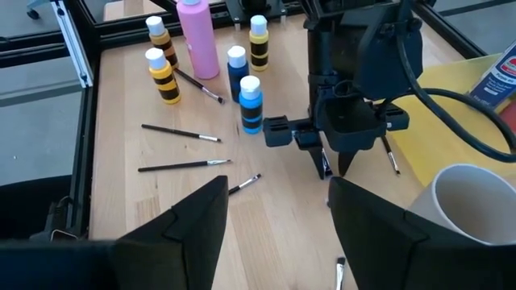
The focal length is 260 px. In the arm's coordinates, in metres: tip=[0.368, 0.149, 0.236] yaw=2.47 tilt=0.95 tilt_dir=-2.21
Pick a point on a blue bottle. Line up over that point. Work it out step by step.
Blue bottle: pixel (251, 96)
Going straight down, the gripper lands at: (276, 272)
Error right in the picture ≈ -0.027 m
Error up in the picture ≈ 0.210 m
Picture right, in the arm's axes = (cos(yaw), sin(yaw)) = (cos(2.47), sin(2.47)) = (-0.783, 0.622)
Picture up, in the arm's axes = (-sin(yaw), cos(yaw)) = (-0.622, -0.783)
Move = error right * picture right + error up * picture up = -0.027 * (-0.783, 0.622) + 0.210 * (-0.622, -0.783) = (-0.109, -0.181) m
Target = tip + move = (0.368, 0.149) + (-0.109, -0.181) = (0.259, -0.032) m
Distance to move = sqrt((-0.109)^2 + (-0.181)^2) = 0.211 m
Already lined up (within 0.02 m)? 0.211 >= 0.02, so no
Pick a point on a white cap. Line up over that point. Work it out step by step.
White cap: pixel (237, 60)
Going straight down, the gripper lands at: (276, 272)
Error right in the picture ≈ -0.048 m
Error up in the picture ≈ 0.277 m
Picture right, in the arm's axes = (cos(yaw), sin(yaw)) = (cos(2.47), sin(2.47)) = (-0.783, 0.622)
Picture up, in the arm's axes = (-sin(yaw), cos(yaw)) = (-0.622, -0.783)
Move = error right * picture right + error up * picture up = -0.048 * (-0.783, 0.622) + 0.277 * (-0.622, -0.783) = (-0.135, -0.247) m
Target = tip + move = (0.368, 0.149) + (-0.135, -0.247) = (0.233, -0.098) m
Distance to move = sqrt((-0.135)^2 + (-0.247)^2) = 0.281 m
Already lined up (within 0.02 m)? 0.281 >= 0.02, so no
